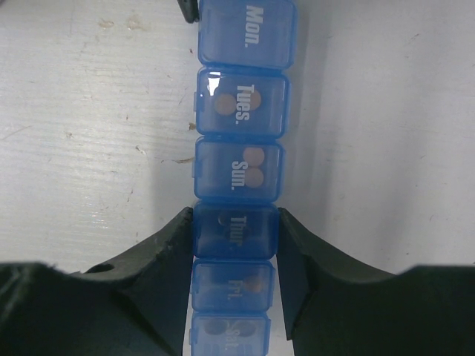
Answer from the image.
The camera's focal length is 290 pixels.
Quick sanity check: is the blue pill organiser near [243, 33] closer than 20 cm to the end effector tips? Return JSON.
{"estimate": true}

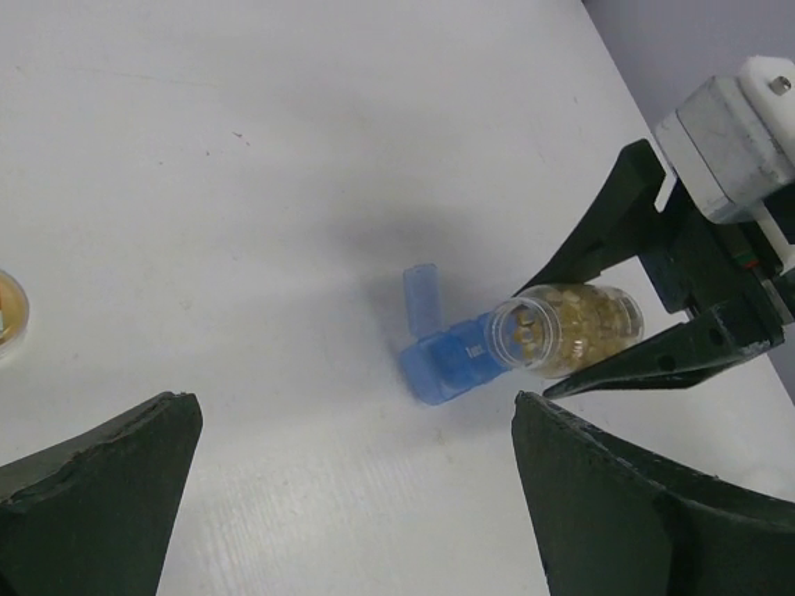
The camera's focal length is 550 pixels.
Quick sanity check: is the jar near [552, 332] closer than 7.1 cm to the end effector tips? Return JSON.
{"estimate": false}

